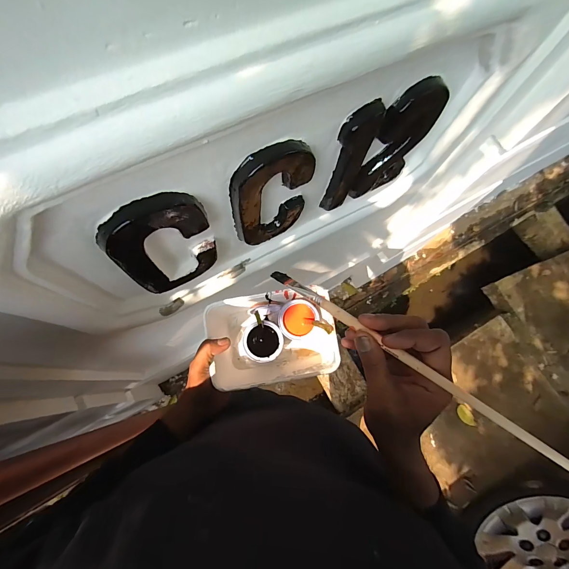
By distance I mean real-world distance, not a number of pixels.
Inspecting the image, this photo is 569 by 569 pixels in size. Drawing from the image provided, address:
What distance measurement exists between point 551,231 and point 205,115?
2.11 metres

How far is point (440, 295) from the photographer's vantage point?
6.233 ft

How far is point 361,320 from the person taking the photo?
0.967 ft

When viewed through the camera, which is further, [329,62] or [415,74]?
[415,74]

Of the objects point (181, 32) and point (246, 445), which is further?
point (246, 445)

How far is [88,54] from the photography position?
0.571ft

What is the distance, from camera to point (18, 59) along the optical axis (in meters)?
0.17

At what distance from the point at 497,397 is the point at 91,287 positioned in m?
1.57

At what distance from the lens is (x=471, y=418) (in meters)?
1.29

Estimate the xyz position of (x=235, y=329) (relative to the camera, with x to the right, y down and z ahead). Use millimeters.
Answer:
(-78, 71, 485)

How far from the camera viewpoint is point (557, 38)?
0.44 metres

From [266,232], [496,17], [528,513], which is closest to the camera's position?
[496,17]

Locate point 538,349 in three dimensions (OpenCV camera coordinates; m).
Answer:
(1.143, 0.291, 1.373)

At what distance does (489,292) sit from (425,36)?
5.231 ft

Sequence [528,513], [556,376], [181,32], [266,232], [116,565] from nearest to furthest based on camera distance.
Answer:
[116,565] → [181,32] → [266,232] → [528,513] → [556,376]

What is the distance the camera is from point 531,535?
98.2cm

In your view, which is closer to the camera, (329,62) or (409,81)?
(329,62)

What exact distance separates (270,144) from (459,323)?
1.90 metres

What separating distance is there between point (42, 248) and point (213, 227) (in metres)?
0.19

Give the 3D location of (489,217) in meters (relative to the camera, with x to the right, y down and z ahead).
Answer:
(1.108, -0.363, 1.649)

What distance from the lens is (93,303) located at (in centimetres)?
40.0

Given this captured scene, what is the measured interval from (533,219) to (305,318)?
1.90 meters

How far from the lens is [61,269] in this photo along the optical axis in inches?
12.66
